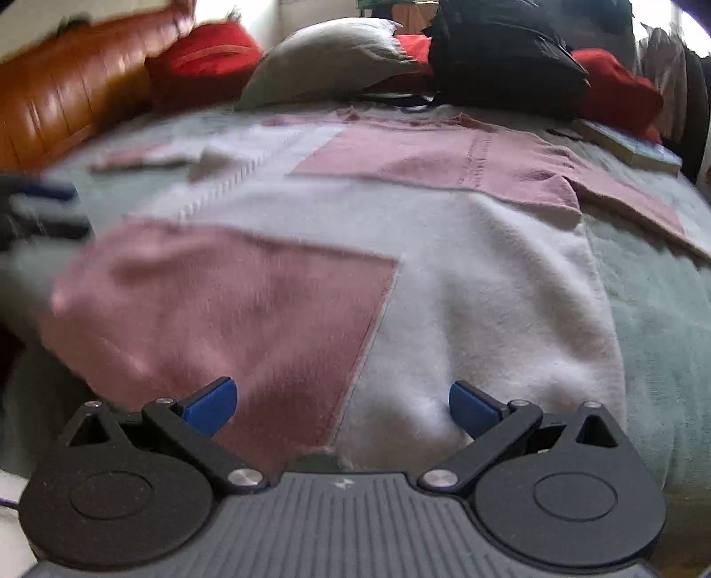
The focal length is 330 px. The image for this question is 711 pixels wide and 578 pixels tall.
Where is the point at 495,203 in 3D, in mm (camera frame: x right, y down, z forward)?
(136, -91, 264)

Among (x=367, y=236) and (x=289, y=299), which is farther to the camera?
(x=367, y=236)

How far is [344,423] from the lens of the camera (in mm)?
145

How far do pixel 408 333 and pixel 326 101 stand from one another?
0.69 m

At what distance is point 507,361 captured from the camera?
161 mm

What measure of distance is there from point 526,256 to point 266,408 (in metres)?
0.20

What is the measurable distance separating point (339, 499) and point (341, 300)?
150 mm

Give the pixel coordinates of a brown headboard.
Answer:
(58, 102)

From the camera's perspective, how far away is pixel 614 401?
12.6 centimetres

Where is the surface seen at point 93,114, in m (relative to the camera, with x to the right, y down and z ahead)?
(-1.046, -0.796, 0.904)

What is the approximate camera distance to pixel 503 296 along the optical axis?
190 millimetres

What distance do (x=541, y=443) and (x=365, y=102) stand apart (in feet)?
2.58

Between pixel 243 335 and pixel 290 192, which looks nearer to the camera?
pixel 243 335

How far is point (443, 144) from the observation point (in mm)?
407

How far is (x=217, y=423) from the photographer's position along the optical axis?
4.36 inches

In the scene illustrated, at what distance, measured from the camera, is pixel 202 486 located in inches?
2.01

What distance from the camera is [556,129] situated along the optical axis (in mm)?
535
